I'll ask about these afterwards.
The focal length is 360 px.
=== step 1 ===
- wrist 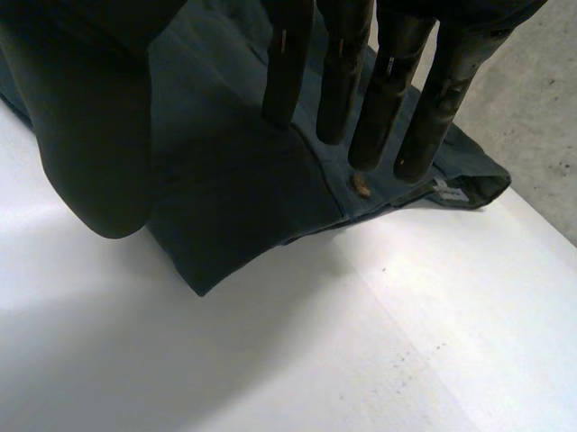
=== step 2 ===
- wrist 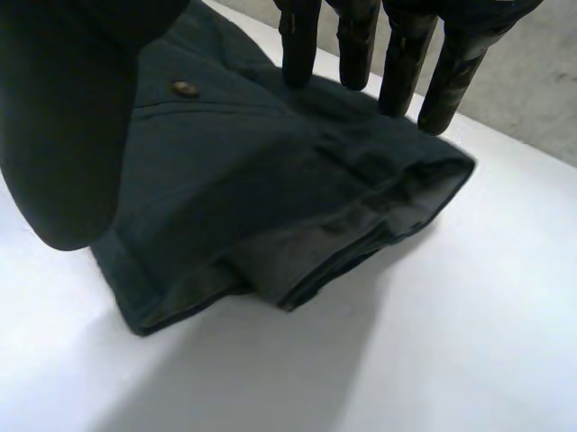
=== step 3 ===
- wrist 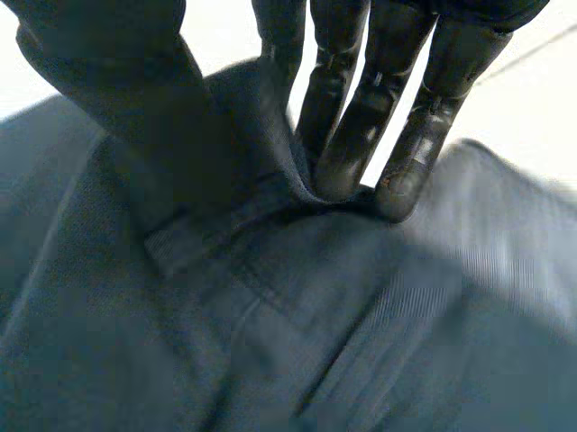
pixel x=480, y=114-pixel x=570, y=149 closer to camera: pixel x=570, y=149
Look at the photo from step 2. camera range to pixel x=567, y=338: 228 mm
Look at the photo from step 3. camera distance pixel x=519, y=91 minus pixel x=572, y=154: 121 mm
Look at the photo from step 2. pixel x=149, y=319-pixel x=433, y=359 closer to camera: pixel x=149, y=319
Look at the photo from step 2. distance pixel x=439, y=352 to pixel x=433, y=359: 7 mm
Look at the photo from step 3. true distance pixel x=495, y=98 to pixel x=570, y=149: 211 mm
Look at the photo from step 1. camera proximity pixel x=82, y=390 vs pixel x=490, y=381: pixel x=82, y=390
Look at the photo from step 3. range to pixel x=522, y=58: 747 mm
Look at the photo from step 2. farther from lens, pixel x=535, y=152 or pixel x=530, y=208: pixel x=535, y=152
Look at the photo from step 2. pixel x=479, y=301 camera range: 226 mm
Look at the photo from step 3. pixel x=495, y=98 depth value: 771 mm
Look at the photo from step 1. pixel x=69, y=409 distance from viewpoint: 89 mm
